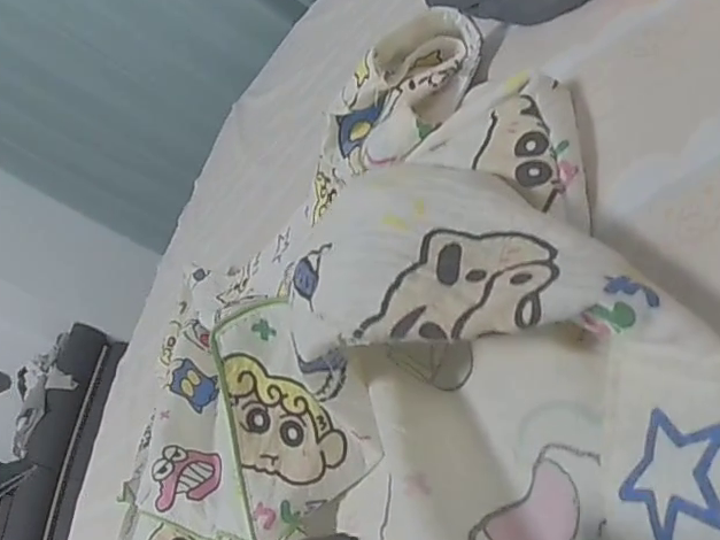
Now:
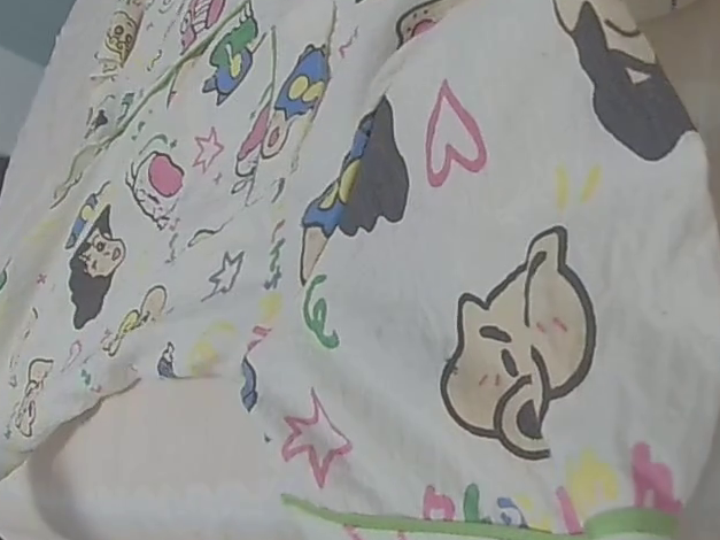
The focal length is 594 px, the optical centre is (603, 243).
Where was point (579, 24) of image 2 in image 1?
moved
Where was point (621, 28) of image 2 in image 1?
moved
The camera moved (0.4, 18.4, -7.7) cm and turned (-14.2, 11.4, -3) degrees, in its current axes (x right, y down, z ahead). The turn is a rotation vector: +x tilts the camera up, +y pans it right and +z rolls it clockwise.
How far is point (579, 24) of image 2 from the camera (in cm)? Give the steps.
Match in image 1: it moved, so can't triangulate
Depth by eye ≈ 10.9 cm
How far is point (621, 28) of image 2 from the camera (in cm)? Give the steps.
Match in image 1: it moved, so can't triangulate
Depth by eye ≈ 10.6 cm
